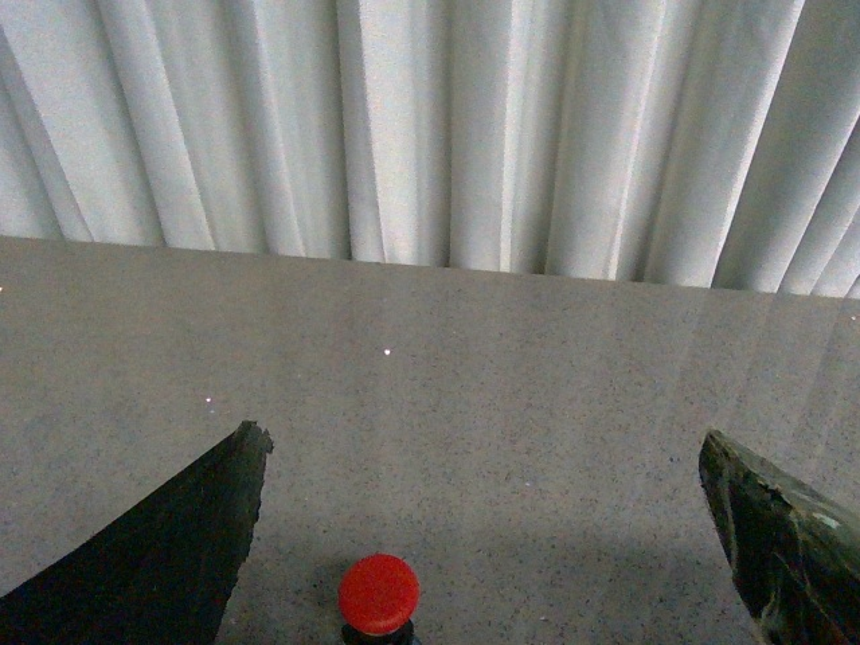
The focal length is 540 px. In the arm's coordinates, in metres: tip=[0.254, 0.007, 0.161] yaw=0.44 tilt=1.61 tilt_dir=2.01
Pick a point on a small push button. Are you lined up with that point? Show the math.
Small push button: at (378, 593)
Where the gripper would land if lowered straight down: below the picture
Error right in the picture ≈ -0.028 m
Error up in the picture ≈ 0.083 m
Picture right, in the arm's axes = (cos(yaw), sin(yaw)) = (cos(0.44), sin(0.44)) = (0.905, 0.426)
Picture up, in the arm's axes = (-sin(yaw), cos(yaw)) = (-0.426, 0.905)
Move = error right × picture right + error up × picture up = -0.028 × (0.905, 0.426) + 0.083 × (-0.426, 0.905) = (-0.061, 0.063) m
New position = tip + move = (0.254, 0.007) + (-0.061, 0.063) = (0.193, 0.070) m
Distance to move = √((-0.061)² + 0.063²) = 0.088 m
Lined up (within 0.02 m)? 0.088 ≥ 0.02, so no
